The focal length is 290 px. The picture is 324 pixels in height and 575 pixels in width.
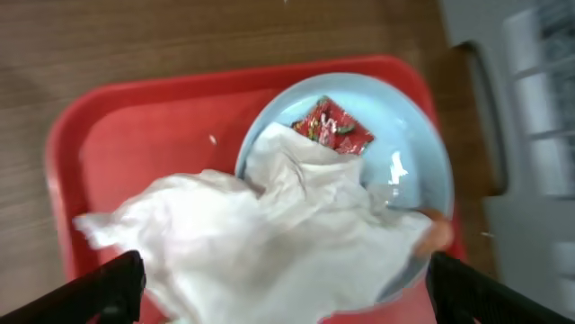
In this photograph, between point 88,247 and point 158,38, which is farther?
point 158,38

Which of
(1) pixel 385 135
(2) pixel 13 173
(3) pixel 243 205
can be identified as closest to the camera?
(3) pixel 243 205

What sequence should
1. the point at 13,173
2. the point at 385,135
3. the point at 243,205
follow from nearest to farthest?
the point at 243,205
the point at 13,173
the point at 385,135

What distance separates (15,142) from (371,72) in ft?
0.91

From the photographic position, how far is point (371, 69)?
259 mm

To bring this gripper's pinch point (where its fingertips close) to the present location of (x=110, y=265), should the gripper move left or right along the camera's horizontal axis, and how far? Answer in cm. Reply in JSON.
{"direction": "left", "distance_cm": 4.8}

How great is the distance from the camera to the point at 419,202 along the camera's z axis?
260 mm

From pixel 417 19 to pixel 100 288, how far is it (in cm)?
32.3

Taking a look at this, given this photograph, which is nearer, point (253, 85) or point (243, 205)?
point (243, 205)

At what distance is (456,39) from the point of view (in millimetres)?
281

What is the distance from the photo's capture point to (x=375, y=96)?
0.829 feet

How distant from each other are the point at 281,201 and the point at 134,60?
157 millimetres

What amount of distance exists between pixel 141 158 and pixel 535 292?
348mm

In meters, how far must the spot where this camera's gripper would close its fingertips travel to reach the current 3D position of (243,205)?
0.08

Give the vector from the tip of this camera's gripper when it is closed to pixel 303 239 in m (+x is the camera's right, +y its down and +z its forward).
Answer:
(0.010, 0.012, 0.078)

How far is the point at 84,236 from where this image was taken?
19.6 cm

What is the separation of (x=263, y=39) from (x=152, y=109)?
10.7 cm

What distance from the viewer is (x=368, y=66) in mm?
255

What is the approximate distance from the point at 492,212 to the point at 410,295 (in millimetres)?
115

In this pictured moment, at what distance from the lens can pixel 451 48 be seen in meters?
0.29

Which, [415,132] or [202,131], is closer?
[202,131]

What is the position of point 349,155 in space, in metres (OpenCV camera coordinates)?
(0.048, -0.006, 0.229)

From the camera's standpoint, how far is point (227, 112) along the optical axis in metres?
0.23

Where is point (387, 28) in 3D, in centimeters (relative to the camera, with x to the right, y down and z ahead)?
(9.4, -12.7, 27.5)

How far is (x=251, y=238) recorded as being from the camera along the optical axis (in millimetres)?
165

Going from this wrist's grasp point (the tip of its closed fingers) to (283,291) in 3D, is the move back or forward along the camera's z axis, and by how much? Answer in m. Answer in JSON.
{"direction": "forward", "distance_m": 0.071}

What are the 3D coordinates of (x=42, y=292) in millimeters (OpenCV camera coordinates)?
(-165, 87, 194)
